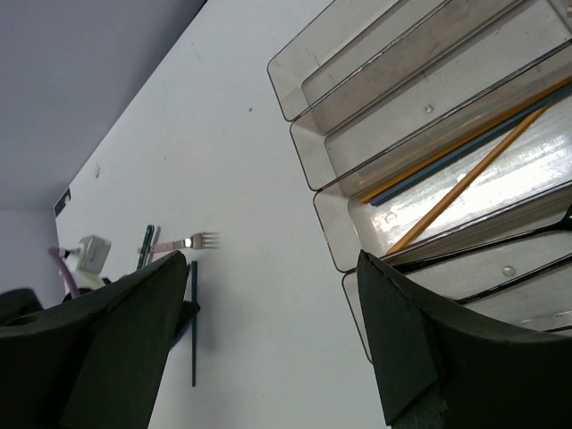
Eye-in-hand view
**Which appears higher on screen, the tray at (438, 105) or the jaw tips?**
The tray at (438, 105) is higher in the photo.

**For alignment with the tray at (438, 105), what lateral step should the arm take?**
About 0.143 metres right.

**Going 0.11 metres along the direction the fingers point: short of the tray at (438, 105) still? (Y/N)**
Y

